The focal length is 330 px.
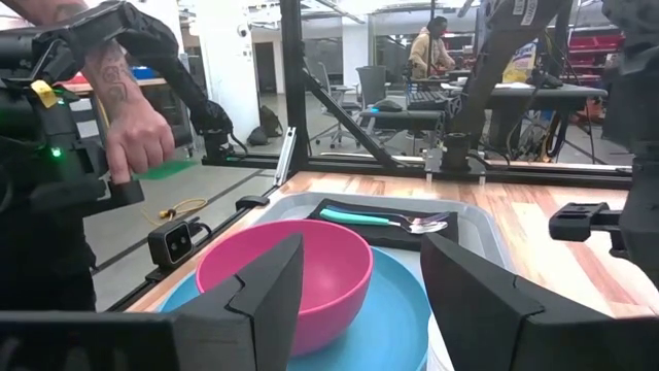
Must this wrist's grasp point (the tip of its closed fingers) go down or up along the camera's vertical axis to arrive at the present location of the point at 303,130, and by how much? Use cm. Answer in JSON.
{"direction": "up", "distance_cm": 15.5}

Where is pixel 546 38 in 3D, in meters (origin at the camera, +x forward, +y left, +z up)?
(1.266, -0.827, 0.570)

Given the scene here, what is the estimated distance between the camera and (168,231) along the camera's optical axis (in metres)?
0.43

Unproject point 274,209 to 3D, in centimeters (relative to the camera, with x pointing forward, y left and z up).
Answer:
(56.2, 9.3, -3.7)

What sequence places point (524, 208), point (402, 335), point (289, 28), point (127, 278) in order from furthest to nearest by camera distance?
1. point (127, 278)
2. point (289, 28)
3. point (524, 208)
4. point (402, 335)

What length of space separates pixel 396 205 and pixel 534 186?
323 mm

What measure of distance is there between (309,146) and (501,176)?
0.44m

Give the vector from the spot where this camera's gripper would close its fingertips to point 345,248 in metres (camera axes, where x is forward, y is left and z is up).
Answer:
(0.235, -0.005, -0.044)

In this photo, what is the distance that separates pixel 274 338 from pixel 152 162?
1.378ft

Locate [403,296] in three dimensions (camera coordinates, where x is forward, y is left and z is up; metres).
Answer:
(0.351, -0.077, -0.114)

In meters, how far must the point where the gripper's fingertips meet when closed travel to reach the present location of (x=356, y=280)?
0.22

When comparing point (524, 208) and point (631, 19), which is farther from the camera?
point (524, 208)

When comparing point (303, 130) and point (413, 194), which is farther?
point (303, 130)

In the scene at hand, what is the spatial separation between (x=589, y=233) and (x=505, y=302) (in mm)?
289

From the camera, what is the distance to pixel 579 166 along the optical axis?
74.1cm

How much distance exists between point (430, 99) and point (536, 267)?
3.342ft

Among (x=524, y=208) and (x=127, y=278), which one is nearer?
(x=524, y=208)

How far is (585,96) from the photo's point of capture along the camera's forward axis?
1.06 m

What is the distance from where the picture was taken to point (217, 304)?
0.200 ft

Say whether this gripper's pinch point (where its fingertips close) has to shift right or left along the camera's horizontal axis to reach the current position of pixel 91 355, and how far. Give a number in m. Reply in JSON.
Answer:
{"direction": "left", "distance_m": 0.037}

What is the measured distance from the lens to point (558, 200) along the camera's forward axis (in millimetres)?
608

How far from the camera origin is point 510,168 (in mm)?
740

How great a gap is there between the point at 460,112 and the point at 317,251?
0.44 metres

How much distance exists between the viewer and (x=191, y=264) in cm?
45.3

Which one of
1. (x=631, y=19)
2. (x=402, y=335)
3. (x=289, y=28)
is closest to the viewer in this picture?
(x=631, y=19)

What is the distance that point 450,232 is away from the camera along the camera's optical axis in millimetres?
479

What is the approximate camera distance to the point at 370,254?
0.30 meters
